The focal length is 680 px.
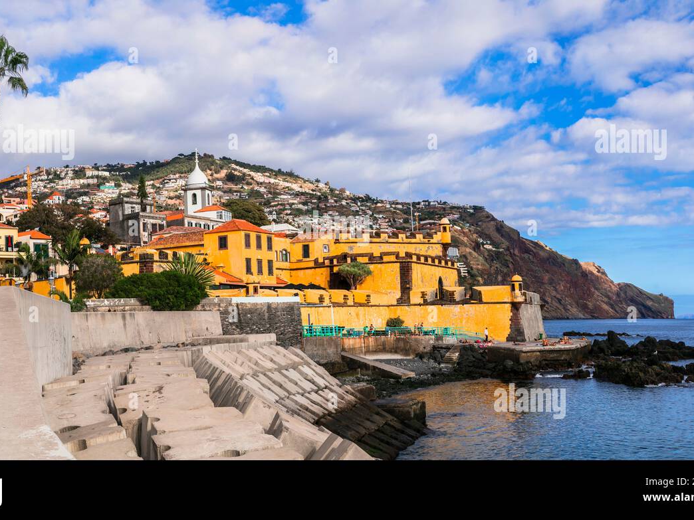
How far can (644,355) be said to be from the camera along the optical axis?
156 ft

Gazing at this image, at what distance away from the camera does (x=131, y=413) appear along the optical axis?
30.8ft

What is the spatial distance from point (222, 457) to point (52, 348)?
5845mm

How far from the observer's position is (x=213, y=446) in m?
6.92

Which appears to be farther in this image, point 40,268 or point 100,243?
point 100,243

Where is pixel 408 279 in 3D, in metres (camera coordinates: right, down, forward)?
(4.59, 1.44, 50.85)

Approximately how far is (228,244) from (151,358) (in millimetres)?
28081

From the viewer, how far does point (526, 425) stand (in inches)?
917

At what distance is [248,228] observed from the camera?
46158 millimetres

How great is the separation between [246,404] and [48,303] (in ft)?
12.4

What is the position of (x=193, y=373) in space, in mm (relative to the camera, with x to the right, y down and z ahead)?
(-3212, 2382, 14158)

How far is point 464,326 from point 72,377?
1473 inches

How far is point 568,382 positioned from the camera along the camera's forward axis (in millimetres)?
34194

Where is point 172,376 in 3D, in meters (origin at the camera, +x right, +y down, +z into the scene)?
(-3.34, 2.24, 12.91)

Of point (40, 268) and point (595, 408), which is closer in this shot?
point (595, 408)

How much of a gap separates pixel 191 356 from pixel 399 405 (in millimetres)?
7281

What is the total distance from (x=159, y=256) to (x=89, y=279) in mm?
4111

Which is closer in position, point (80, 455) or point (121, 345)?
point (80, 455)

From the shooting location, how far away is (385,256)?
51.5m

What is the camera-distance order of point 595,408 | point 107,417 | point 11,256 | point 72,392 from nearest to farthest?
point 107,417
point 72,392
point 595,408
point 11,256

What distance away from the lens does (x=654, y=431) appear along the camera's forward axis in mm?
22374

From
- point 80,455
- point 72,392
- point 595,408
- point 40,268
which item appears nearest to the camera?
point 80,455

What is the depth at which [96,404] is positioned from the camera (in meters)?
8.97
